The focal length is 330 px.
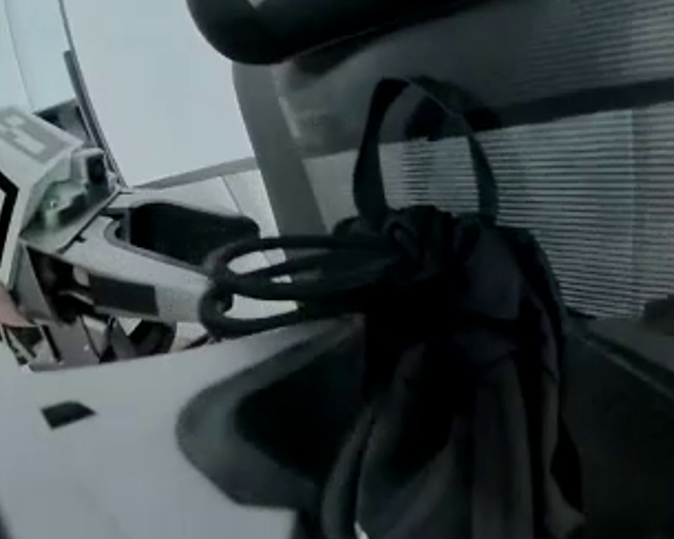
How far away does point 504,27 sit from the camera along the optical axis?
0.451ft

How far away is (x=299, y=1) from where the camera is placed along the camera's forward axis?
211mm

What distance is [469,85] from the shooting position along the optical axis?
17.5 centimetres

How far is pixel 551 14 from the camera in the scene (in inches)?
4.51

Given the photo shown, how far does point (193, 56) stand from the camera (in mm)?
383

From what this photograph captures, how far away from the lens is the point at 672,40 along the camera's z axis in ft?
0.252

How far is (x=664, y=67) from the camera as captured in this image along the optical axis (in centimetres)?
8.8

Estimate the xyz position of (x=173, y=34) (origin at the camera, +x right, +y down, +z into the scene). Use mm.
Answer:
(-248, -291, 392)

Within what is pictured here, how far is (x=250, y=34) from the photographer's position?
0.250 meters

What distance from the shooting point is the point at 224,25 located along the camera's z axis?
9.52 inches
